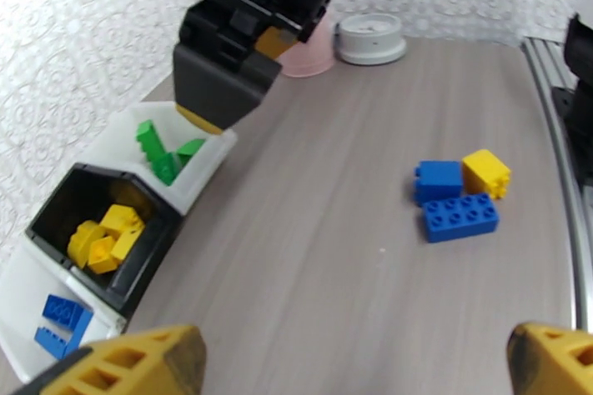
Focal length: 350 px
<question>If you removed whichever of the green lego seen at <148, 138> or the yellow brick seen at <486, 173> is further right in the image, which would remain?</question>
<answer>The green lego</answer>
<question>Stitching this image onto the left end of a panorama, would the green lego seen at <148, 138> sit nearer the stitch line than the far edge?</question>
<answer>No</answer>
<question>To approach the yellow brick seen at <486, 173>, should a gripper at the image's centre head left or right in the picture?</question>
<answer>Right</answer>
